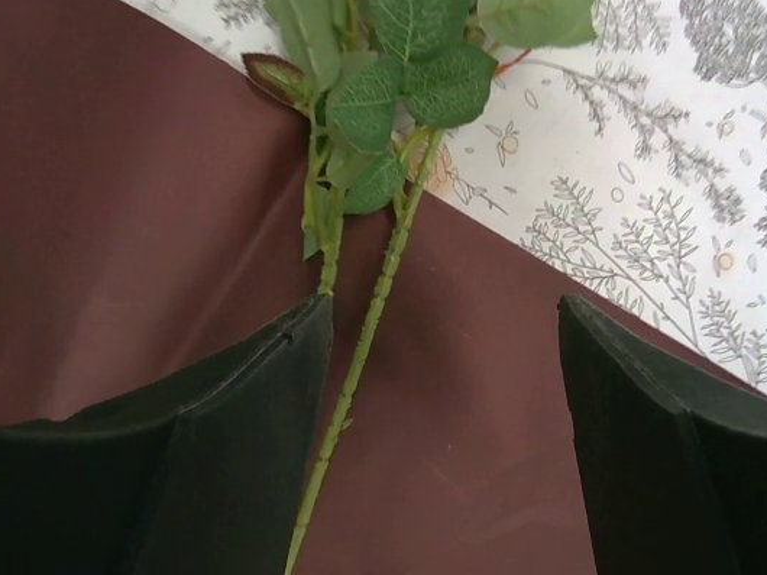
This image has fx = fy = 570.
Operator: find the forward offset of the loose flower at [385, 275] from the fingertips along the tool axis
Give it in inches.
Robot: 1.9in
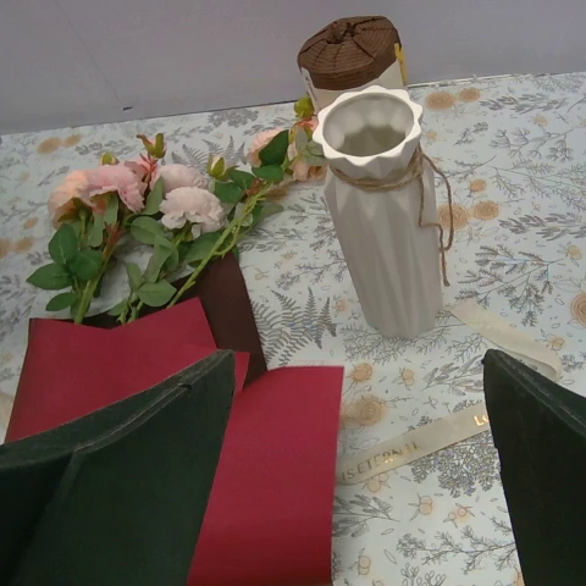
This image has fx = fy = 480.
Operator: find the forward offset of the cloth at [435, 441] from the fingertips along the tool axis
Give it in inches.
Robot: 3.8in
